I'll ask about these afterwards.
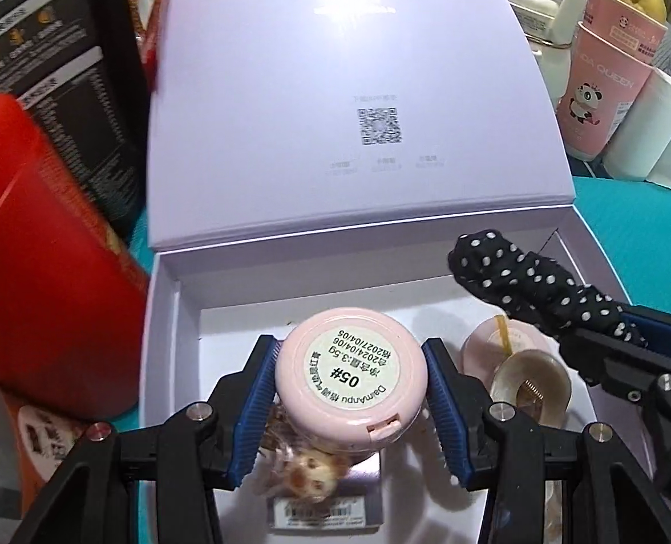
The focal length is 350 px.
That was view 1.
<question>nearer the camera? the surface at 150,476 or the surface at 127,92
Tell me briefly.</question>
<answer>The surface at 150,476, I think.</answer>
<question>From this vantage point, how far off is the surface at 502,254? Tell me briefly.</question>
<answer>122 mm, roughly.</answer>
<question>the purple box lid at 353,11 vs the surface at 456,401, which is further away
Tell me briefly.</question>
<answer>The purple box lid at 353,11 sits farther back.</answer>
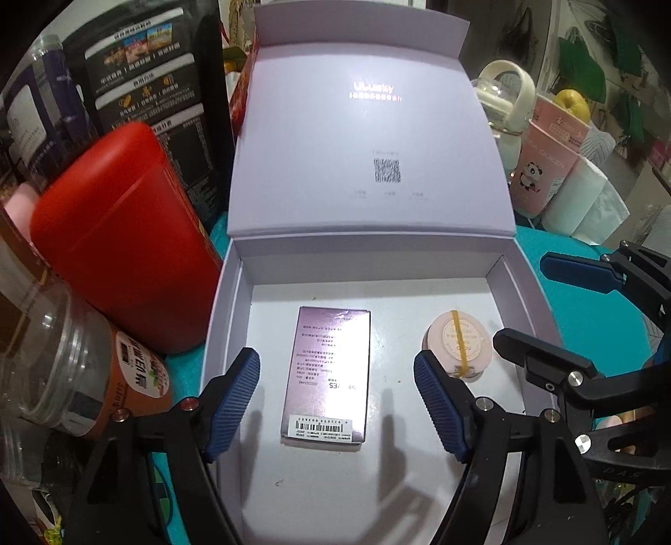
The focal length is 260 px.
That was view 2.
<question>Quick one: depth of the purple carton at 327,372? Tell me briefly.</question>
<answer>It's roughly 152 mm from the lens.</answer>
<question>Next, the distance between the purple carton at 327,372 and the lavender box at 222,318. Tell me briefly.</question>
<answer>They're about 72 mm apart.</answer>
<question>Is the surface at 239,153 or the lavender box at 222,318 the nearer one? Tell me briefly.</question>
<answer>Going with the lavender box at 222,318.</answer>
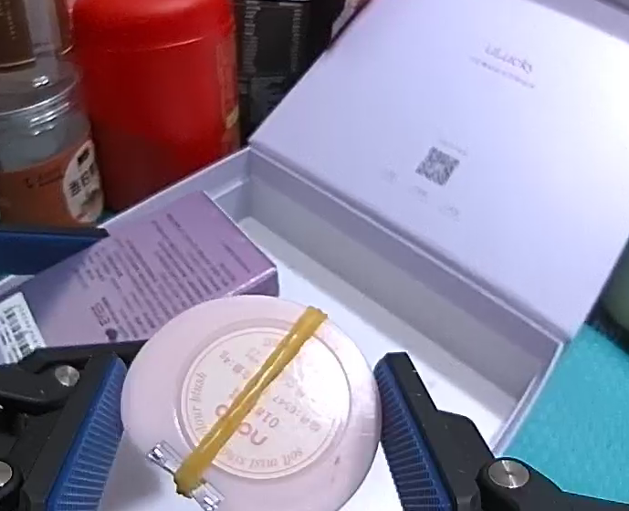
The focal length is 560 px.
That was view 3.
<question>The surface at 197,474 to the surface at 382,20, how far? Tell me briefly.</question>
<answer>Approximately 326 mm.</answer>
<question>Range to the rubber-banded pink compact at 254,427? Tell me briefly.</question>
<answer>I'd say 111 mm.</answer>
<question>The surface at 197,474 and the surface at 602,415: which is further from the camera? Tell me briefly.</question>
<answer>The surface at 602,415, by depth.</answer>
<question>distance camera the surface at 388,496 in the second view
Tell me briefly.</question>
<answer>Roughly 119 mm from the viewpoint.</answer>
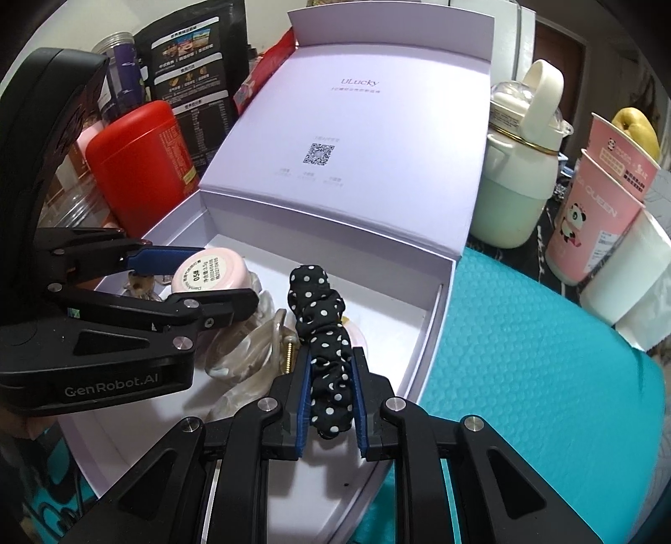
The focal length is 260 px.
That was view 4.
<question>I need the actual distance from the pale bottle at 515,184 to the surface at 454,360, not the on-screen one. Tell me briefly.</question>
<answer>My estimate is 150 mm.</answer>
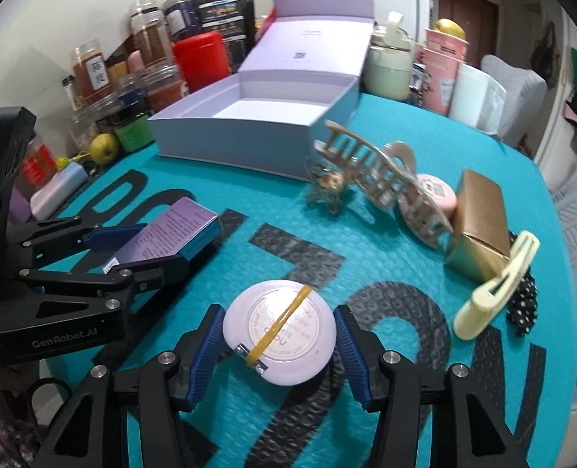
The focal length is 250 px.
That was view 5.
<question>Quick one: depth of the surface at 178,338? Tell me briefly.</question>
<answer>135 mm from the camera.</answer>
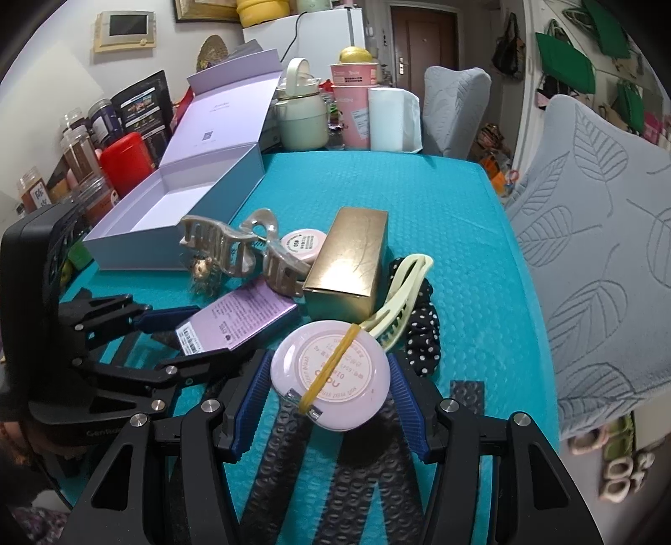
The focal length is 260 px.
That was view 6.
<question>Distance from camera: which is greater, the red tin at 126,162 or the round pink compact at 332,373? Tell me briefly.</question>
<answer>The red tin, it's more distant.</answer>
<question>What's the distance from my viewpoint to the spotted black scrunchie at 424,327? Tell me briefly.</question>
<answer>Depth: 150 mm.</answer>
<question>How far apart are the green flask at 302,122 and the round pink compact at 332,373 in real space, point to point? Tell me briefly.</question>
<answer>They're about 446 mm apart.</answer>
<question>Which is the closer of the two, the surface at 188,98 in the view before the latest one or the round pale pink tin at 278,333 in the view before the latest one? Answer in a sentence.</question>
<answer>The nearer one is the round pale pink tin at 278,333 in the view before the latest one.</answer>
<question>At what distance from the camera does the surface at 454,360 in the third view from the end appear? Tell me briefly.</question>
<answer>152 mm from the camera.</answer>
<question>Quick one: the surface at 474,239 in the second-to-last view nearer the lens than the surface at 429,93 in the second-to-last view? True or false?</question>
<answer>true</answer>
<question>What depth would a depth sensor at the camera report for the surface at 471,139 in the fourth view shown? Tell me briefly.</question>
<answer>That's 137 mm.</answer>
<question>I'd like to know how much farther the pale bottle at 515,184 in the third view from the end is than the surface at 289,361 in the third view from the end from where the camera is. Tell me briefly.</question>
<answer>About 41 mm.</answer>
